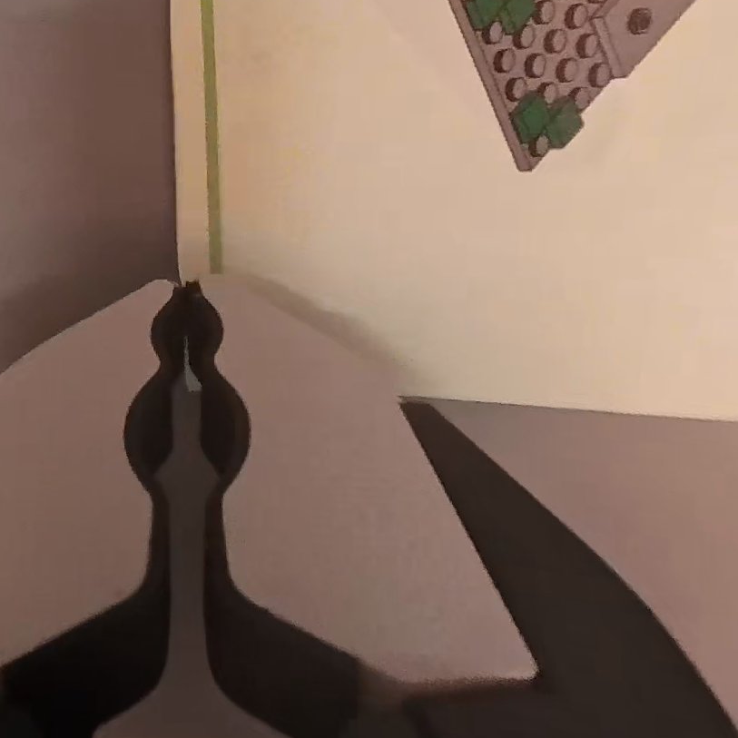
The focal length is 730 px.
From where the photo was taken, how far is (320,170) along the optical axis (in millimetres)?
139

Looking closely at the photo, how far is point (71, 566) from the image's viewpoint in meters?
0.07

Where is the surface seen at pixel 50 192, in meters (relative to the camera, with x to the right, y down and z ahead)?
(-0.073, -0.041, 0.153)

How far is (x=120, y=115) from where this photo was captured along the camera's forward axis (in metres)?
0.14

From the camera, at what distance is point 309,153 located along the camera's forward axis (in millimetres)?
138

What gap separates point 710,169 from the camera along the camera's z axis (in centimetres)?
12.8

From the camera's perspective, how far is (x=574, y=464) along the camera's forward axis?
14.7 centimetres

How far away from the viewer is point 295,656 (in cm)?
6.9

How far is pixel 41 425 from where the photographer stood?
8.5 cm

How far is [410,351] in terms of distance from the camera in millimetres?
146
